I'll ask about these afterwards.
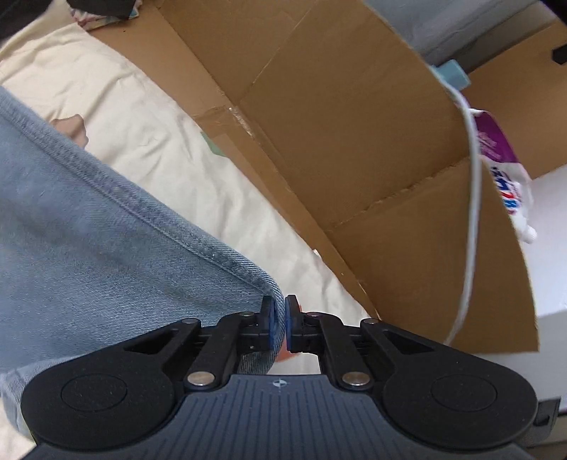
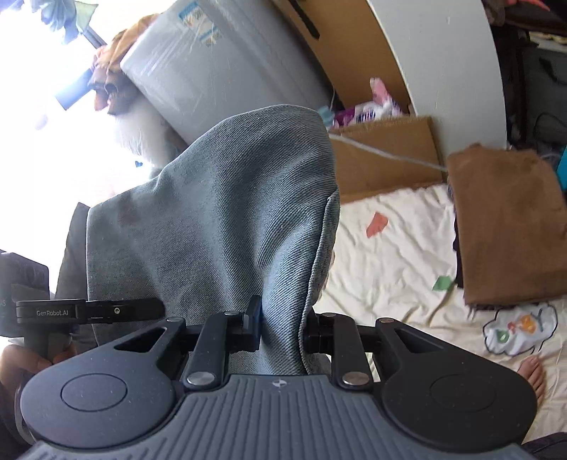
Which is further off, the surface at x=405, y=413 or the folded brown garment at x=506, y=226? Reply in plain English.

Of the surface at x=405, y=413 and the folded brown garment at x=506, y=226, the one farther from the camera is the folded brown garment at x=506, y=226.

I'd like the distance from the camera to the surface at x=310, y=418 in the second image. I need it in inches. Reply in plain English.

Seen from the camera, the surface at x=310, y=418 in the second image lies at a depth of 1.7 inches.

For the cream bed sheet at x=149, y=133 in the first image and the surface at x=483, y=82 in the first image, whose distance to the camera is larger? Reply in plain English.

Checking the cream bed sheet at x=149, y=133 in the first image against the surface at x=483, y=82 in the first image, the farther from the camera turns out to be the surface at x=483, y=82 in the first image.

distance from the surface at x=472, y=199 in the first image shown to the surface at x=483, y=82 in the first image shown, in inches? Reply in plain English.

Measured in 3D, the distance from the surface at x=472, y=199 in the first image shown to the surface at x=483, y=82 in the first image shown is 13.7 inches.

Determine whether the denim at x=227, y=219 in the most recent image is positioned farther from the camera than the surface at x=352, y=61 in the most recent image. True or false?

False

